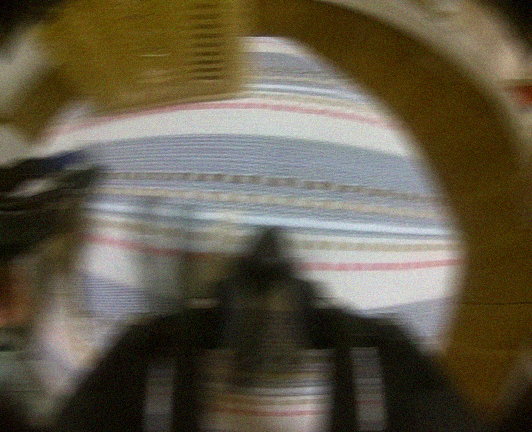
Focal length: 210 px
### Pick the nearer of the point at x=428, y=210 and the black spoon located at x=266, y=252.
the black spoon located at x=266, y=252

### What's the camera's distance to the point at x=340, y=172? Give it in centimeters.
roughly 14.5 centimetres

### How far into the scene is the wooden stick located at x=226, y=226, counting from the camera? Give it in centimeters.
roughly 13.3 centimetres

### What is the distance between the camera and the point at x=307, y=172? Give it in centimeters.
roughly 14.5 centimetres

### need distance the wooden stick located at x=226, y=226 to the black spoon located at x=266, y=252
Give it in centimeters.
roughly 3.3 centimetres

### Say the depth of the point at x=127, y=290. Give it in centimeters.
roughly 12.4 centimetres

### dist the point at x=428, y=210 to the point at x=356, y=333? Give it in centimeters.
roughly 15.0 centimetres

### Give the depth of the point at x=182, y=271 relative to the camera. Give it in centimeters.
roughly 12.8 centimetres

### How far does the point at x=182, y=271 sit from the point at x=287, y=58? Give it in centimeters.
roughly 23.2 centimetres

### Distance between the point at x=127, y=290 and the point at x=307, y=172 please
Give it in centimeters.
roughly 16.5 centimetres

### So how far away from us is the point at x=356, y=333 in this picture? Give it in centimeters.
roughly 5.6 centimetres

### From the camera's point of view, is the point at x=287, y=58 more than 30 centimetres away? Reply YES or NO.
NO

